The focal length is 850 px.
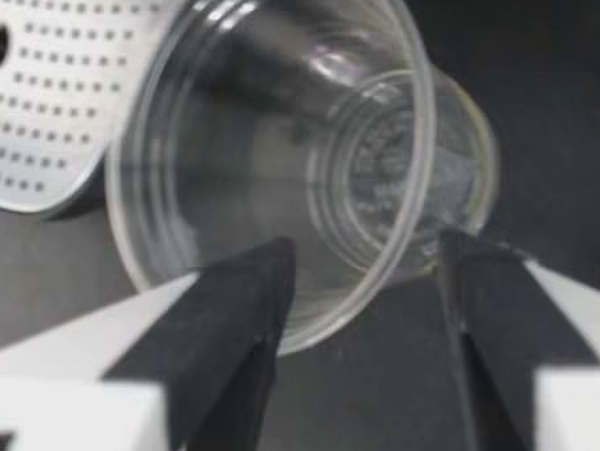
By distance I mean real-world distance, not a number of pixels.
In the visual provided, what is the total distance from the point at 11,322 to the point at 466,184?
20.8 centimetres

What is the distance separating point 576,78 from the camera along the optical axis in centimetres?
20.9

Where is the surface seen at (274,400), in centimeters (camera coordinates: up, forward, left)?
(-5.4, 25.8, 0.8)

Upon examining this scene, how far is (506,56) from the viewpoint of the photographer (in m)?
0.221

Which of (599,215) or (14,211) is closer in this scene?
(599,215)

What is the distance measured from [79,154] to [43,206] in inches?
0.96

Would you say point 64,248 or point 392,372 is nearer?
point 392,372

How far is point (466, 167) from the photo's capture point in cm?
22.2

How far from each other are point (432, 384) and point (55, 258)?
169 mm

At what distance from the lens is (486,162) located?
22.1 cm

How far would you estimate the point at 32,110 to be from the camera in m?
0.305

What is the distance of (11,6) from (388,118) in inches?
6.61

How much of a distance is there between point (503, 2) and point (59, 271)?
0.195m

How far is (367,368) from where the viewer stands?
23.9 centimetres

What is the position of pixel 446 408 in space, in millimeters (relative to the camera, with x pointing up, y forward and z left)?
(-49, 222, -39)

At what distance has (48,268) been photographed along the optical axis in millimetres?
333

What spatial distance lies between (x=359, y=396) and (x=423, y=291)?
37 mm

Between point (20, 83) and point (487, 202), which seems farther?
point (20, 83)

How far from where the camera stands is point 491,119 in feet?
0.731

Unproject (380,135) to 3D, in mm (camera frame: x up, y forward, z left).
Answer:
(24, 223, -21)

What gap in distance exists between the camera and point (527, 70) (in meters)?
0.217
